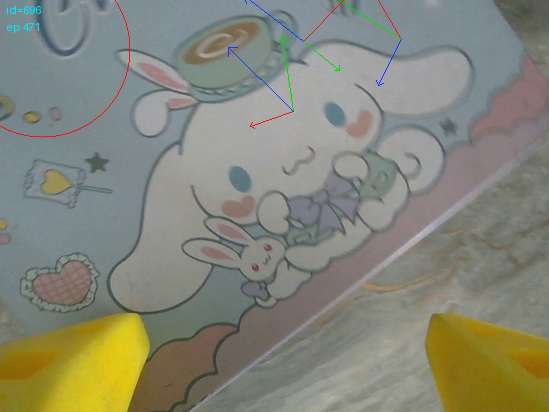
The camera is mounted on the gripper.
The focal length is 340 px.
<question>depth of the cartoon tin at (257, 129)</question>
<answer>around 0.099 m</answer>
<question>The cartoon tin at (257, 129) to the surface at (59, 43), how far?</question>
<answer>around 0.060 m</answer>
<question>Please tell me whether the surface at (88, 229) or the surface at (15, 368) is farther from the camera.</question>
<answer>the surface at (88, 229)</answer>
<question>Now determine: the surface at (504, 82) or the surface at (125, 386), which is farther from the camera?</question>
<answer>the surface at (504, 82)</answer>
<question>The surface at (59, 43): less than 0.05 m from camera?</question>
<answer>nope</answer>
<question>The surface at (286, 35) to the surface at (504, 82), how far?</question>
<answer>around 0.071 m</answer>
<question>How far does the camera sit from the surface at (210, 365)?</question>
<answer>around 0.097 m</answer>
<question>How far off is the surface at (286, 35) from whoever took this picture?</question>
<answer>around 0.100 m</answer>
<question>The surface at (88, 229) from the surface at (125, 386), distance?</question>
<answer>around 0.043 m</answer>
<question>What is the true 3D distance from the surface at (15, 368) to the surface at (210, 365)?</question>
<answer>around 0.046 m</answer>
